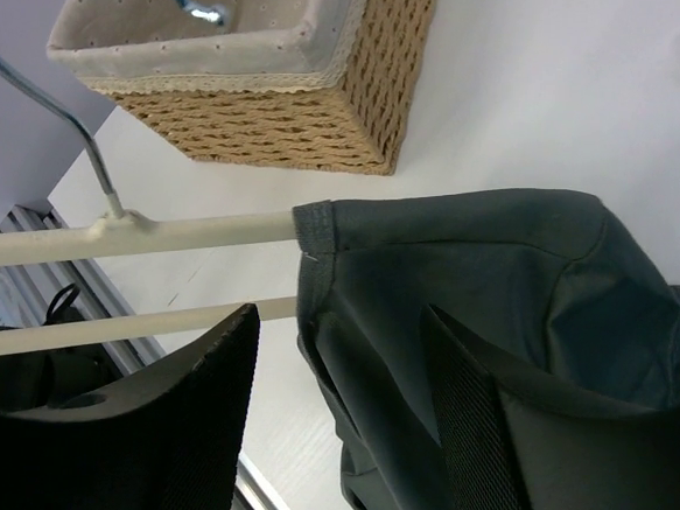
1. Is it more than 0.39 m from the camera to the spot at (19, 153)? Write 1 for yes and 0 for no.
1
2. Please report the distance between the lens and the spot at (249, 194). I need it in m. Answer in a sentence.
The camera depth at the spot at (249, 194) is 0.481 m.
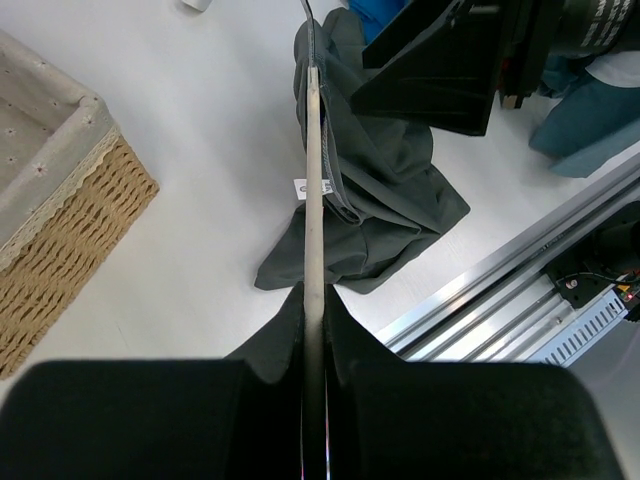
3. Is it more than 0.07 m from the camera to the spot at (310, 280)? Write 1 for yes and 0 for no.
1
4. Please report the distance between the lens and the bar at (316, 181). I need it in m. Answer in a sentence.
The camera depth at the bar at (316, 181) is 0.161 m.
